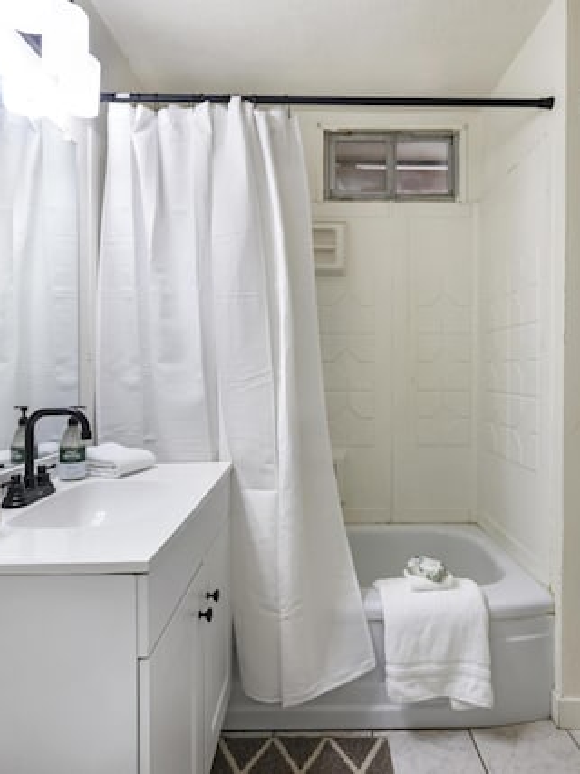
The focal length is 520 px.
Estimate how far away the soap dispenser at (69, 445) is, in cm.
155.4
